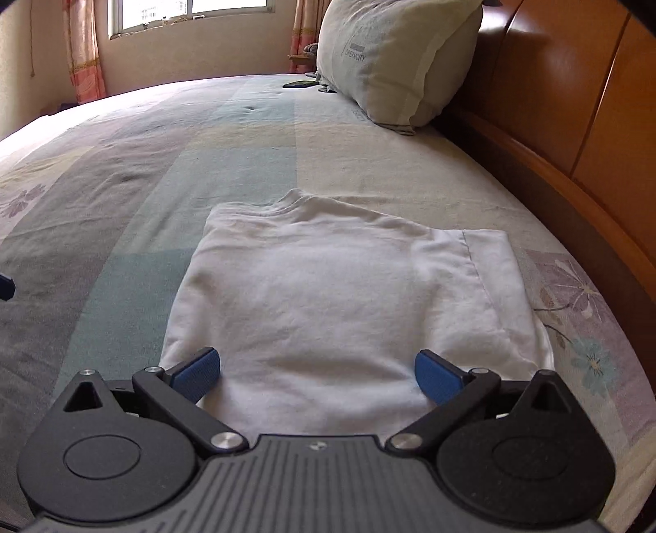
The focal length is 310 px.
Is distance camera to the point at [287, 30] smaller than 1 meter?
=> No
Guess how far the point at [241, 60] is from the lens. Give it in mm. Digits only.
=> 1878
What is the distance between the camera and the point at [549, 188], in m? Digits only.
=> 0.31
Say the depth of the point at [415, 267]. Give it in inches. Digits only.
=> 8
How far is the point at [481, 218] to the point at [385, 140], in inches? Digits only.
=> 10
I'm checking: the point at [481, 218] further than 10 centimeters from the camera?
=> Yes
